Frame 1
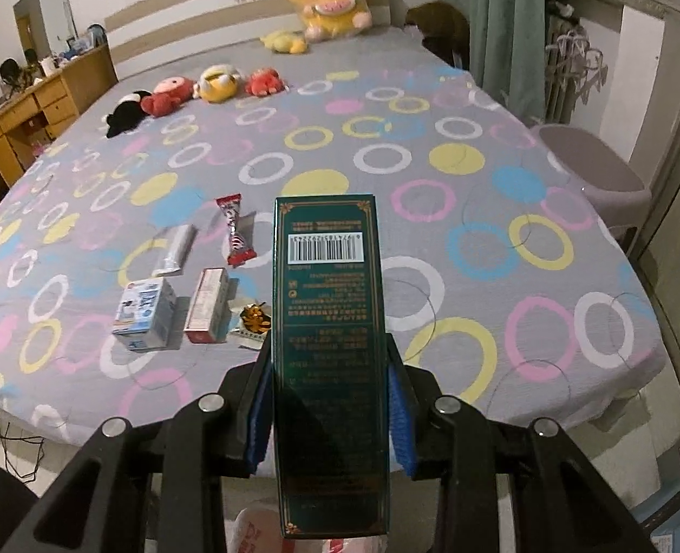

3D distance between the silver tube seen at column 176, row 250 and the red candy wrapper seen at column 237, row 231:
10 centimetres
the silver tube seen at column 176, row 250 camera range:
46 centimetres
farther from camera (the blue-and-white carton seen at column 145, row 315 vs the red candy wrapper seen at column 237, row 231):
the red candy wrapper
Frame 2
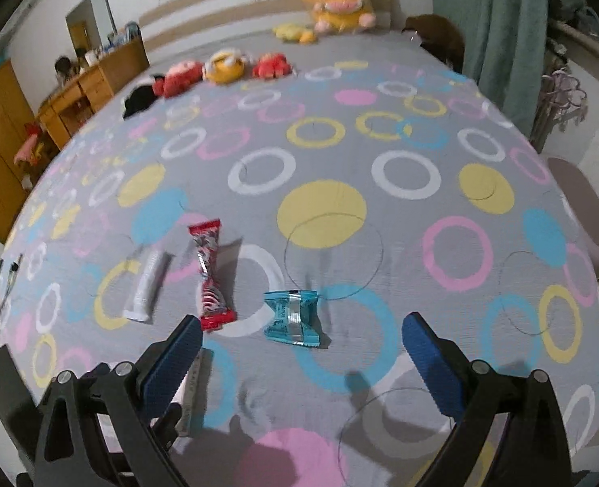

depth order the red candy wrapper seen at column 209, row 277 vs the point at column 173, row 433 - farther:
the red candy wrapper seen at column 209, row 277
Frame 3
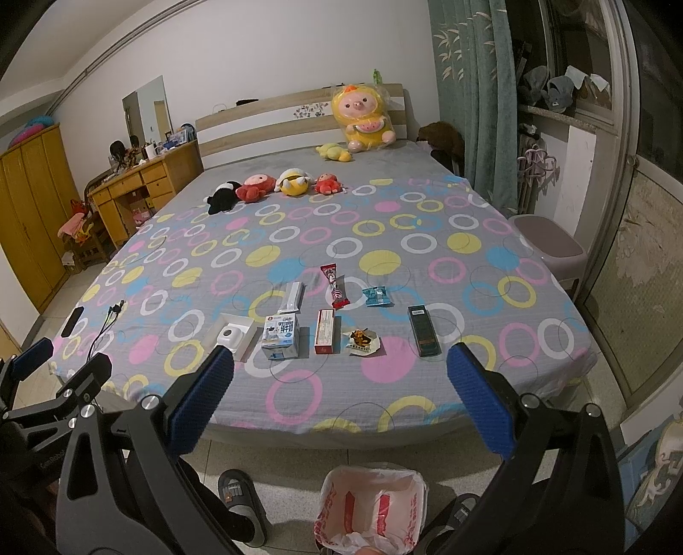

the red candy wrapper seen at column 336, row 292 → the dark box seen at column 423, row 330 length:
21 centimetres
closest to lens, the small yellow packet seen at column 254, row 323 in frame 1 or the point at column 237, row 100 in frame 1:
the small yellow packet seen at column 254, row 323 in frame 1
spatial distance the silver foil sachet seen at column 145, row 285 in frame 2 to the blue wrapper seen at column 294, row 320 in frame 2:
20 centimetres
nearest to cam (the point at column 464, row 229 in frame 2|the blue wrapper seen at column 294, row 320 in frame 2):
the blue wrapper seen at column 294, row 320 in frame 2
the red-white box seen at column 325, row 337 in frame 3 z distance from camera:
49 centimetres
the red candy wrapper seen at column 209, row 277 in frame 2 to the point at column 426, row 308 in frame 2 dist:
23 centimetres
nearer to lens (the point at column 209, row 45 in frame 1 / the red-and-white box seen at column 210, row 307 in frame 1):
the red-and-white box seen at column 210, row 307 in frame 1
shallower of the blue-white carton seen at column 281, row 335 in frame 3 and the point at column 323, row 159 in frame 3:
the blue-white carton seen at column 281, row 335 in frame 3
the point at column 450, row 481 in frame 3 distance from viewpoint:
56 centimetres
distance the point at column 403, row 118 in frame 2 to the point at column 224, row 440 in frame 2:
57 centimetres
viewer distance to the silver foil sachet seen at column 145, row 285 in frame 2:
27 centimetres
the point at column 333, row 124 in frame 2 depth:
42 centimetres
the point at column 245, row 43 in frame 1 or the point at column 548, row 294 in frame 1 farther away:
the point at column 245, row 43 in frame 1
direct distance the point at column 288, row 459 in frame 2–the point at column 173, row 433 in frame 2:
10 centimetres
